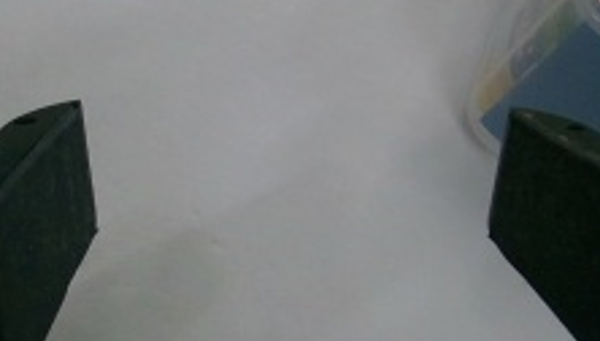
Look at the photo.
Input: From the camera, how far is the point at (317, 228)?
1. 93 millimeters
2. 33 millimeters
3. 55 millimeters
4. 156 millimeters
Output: 4. 156 millimeters
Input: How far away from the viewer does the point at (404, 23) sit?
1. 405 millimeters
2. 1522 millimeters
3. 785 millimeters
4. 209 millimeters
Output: 4. 209 millimeters
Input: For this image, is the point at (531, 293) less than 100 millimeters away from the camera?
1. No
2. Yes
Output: 1. No
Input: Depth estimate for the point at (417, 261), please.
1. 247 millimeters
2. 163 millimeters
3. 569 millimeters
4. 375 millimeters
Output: 2. 163 millimeters
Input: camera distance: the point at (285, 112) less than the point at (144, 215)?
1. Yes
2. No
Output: 2. No
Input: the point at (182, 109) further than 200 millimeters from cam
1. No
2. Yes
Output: 1. No
